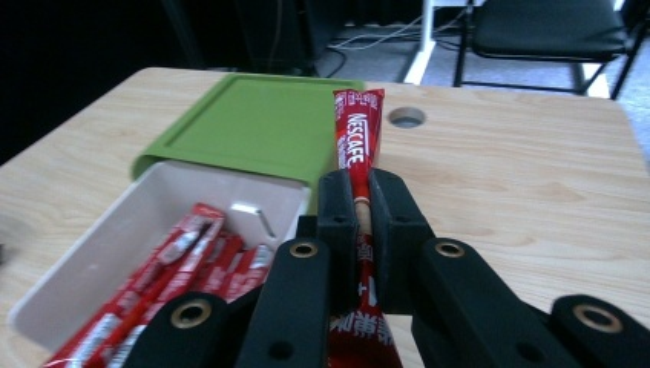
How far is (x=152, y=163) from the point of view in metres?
0.247

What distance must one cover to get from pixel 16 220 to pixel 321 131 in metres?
0.418

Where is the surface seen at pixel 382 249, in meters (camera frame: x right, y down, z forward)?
(0.014, 0.016, 0.080)

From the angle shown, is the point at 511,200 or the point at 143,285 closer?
the point at 143,285

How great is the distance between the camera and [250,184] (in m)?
0.236

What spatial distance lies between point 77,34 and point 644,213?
139.0 centimetres

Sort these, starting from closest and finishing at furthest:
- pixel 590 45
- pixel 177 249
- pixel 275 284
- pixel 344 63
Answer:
pixel 275 284 → pixel 177 249 → pixel 590 45 → pixel 344 63

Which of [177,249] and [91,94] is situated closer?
[177,249]

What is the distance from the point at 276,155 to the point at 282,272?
16.6 centimetres

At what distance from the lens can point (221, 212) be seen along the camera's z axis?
0.273 metres

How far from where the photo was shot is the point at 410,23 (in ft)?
6.775

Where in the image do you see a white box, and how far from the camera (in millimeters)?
(85,259), 212 millimeters

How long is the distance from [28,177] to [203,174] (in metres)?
0.394

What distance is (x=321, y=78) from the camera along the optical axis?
0.947ft

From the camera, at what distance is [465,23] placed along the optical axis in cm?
100.4

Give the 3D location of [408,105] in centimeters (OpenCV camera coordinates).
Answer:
(11.7, -11.0, 46.5)

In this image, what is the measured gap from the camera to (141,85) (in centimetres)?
63.4

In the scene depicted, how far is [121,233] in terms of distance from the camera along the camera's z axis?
0.766ft
